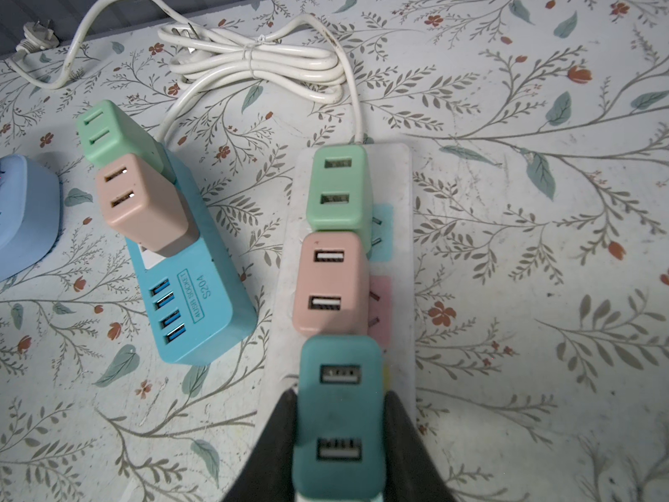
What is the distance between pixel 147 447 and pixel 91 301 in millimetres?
114

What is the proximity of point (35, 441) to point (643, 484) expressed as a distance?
34.6 centimetres

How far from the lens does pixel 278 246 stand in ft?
0.679

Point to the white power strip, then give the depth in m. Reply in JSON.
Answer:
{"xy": [401, 174], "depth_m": 0.174}

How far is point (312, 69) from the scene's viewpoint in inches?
8.75

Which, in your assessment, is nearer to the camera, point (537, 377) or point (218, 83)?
point (537, 377)

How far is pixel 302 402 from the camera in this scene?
84 mm

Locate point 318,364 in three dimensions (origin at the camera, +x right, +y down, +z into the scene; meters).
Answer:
(-0.005, 0.032, 0.087)

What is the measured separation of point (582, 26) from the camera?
0.719 ft

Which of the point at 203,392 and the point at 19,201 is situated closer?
the point at 203,392

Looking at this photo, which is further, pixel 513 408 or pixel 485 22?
pixel 485 22

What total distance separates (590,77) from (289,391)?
0.285m

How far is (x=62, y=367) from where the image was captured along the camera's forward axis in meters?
0.209

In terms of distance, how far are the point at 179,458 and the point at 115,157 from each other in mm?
171

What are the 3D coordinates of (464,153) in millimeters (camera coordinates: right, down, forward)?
(95, -67, 203)

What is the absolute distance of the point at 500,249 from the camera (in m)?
0.176

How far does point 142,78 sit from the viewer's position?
1.007ft

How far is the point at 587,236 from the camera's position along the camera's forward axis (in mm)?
168

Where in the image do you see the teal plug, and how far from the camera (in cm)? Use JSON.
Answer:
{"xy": [341, 425], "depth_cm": 8.1}
